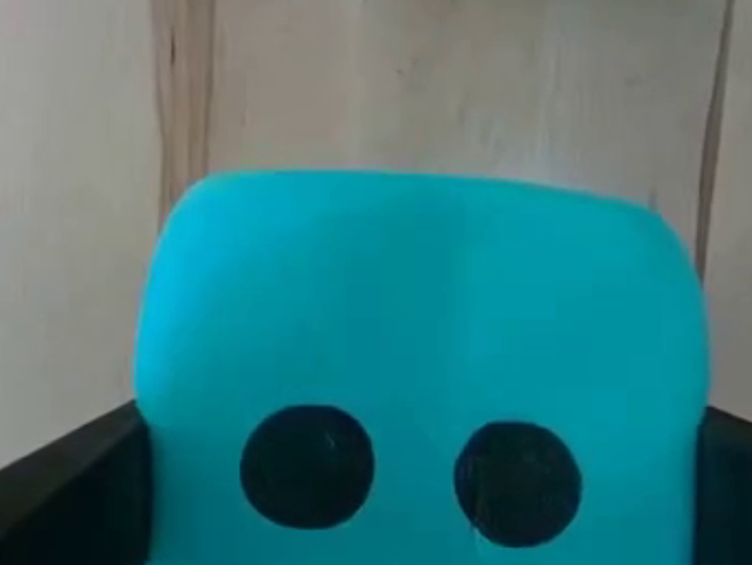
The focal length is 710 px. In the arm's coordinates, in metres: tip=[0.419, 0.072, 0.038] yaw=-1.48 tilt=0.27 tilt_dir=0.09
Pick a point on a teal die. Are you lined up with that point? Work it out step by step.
Teal die: at (425, 425)
Spot straight below the gripper: (417, 423)
Offset right in the picture ≈ -0.001 m
Offset up in the picture ≈ 0.005 m
Picture right, in the arm's axes = (cos(yaw), sin(yaw)) = (cos(-1.48), sin(-1.48)) = (0.091, -0.996)
Picture up, in the arm's axes = (-sin(yaw), cos(yaw)) = (0.996, 0.091)
Move = offset right · picture right + offset up · picture up = -0.001 · (0.091, -0.996) + 0.005 · (0.996, 0.091) = (0.005, 0.001) m
Goal = tip + move = (0.419, 0.072) + (0.005, 0.001) = (0.424, 0.073) m
Length of the move = √(0.005² + 0.001²) = 0.005 m
Lined up (within 0.02 m)? 0.005 < 0.02, so yes
